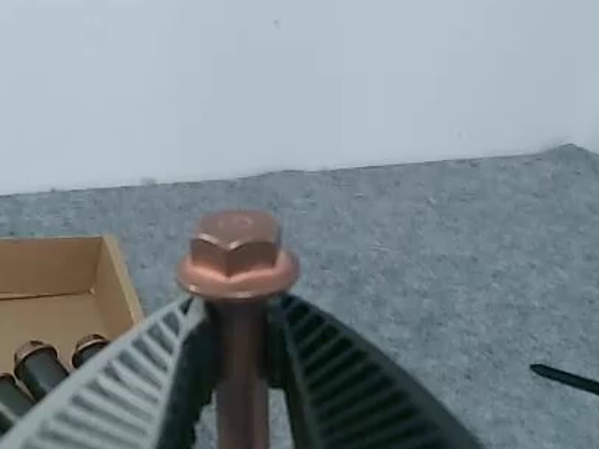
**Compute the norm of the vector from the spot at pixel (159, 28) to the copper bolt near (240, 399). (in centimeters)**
About 37 cm

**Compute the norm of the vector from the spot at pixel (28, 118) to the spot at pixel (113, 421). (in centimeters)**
About 39 cm

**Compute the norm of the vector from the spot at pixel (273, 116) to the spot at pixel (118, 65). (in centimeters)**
About 14 cm

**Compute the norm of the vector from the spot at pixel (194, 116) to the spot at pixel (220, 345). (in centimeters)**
About 40 cm

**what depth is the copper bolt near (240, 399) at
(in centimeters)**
About 13 cm

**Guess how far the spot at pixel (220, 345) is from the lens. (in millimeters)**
About 120 mm

